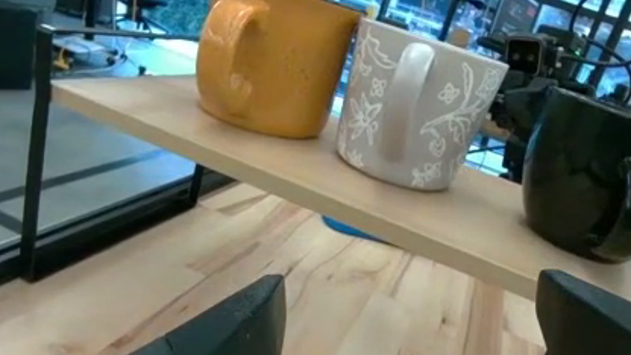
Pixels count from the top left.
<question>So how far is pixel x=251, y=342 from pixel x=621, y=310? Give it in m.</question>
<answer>Looks like 0.062 m.</answer>
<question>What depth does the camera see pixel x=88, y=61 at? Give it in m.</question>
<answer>Somewhere near 3.607 m.</answer>
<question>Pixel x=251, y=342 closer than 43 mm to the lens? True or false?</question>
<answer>False</answer>
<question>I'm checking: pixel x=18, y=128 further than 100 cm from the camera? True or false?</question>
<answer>True</answer>
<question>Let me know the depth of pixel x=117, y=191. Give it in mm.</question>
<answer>Looks like 2101 mm.</answer>
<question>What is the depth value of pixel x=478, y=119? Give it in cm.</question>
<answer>Around 30.8 cm.</answer>
